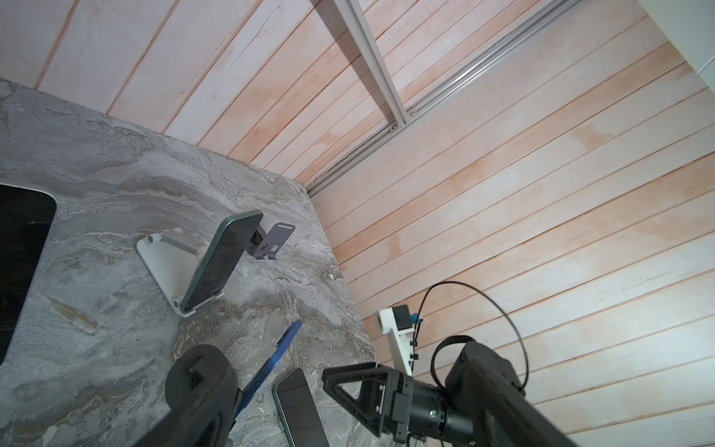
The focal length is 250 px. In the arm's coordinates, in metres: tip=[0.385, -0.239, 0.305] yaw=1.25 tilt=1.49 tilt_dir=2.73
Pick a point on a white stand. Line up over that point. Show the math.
White stand: pixel (169, 253)
Where the gripper would land: below the picture
Gap right in the picture: about -0.055 m
Gap up in the picture: about 0.230 m
Picture right, in the arm's axes = (cos(yaw), sin(yaw)) = (cos(1.25), sin(1.25)) = (0.315, 0.949)
Picture up, in the arm's axes = (-sin(yaw), cos(yaw)) = (-0.949, 0.315)
Move = gap right * picture right + gap up * picture up = -0.055 * (0.315, 0.949) + 0.230 * (-0.949, 0.315) = (-0.236, 0.020) m
Goal = tip + move = (0.385, -0.239) + (-0.236, 0.020) = (0.149, -0.219) m
Distance to move = sqrt((-0.236)^2 + 0.020^2) = 0.237 m
Lined up before the move (within 0.02 m)? 0.237 >= 0.02, so no
